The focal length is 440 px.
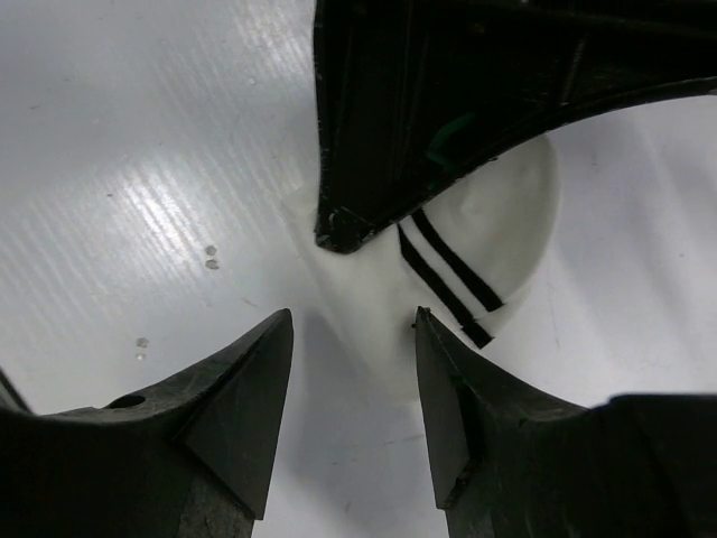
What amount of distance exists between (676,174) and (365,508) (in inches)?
7.73

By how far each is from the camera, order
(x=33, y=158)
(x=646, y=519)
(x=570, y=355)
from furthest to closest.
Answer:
1. (x=570, y=355)
2. (x=33, y=158)
3. (x=646, y=519)

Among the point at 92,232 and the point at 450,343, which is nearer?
the point at 450,343

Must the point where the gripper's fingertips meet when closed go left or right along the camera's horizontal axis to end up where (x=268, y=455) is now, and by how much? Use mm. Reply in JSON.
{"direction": "left", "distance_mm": 21}

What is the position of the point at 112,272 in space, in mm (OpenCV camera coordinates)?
(-94, 2, 160)

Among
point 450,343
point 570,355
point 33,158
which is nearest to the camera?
point 450,343

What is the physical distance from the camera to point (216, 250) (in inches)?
6.51

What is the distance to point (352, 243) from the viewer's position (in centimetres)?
14.8

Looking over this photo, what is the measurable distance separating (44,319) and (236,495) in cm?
11.7

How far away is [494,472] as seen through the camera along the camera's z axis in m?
0.05

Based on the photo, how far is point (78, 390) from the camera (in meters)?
0.16

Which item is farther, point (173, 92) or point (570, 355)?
point (570, 355)

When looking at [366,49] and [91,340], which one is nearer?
[366,49]

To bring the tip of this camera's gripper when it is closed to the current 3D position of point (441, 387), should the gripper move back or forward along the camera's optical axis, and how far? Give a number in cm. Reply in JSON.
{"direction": "back", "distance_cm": 5.7}

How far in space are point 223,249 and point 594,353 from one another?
6.38 inches

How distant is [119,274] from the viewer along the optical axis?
16.1 cm

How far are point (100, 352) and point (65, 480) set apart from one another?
0.14 metres

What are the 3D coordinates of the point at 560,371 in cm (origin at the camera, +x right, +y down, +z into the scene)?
(8.4, 4.5, 19.0)

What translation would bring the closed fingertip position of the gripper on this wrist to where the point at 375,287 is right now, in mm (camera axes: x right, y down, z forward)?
(9, -10, 26)

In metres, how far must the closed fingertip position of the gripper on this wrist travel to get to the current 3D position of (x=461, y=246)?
0.06

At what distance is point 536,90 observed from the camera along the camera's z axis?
0.332ft

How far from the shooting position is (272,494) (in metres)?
0.17

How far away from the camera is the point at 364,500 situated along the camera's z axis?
7.12 inches

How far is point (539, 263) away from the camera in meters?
0.18

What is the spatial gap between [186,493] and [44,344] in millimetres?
129

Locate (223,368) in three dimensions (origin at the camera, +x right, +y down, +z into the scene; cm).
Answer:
(-3.1, 2.2, 9.4)

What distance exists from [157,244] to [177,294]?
0.064 feet
